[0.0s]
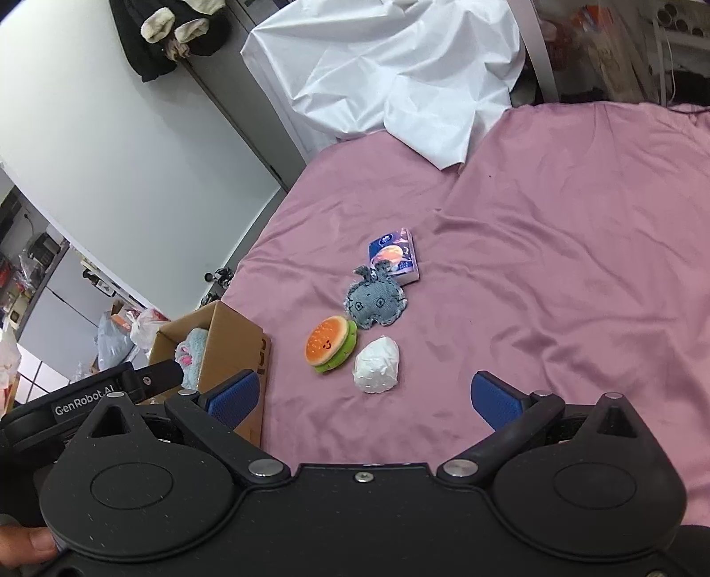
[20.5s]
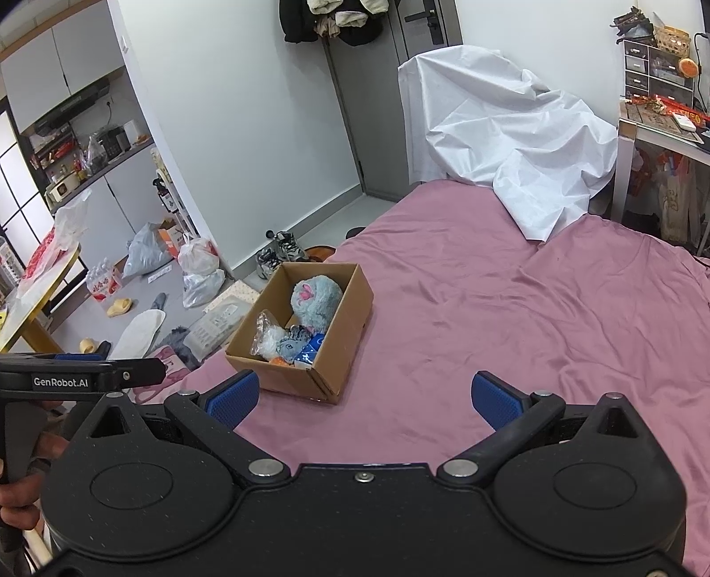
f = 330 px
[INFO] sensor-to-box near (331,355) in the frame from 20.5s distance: 41.3 cm
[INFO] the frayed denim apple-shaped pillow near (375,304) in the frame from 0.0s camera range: 32.7 cm
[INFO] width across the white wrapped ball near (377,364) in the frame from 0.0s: 4.0 cm
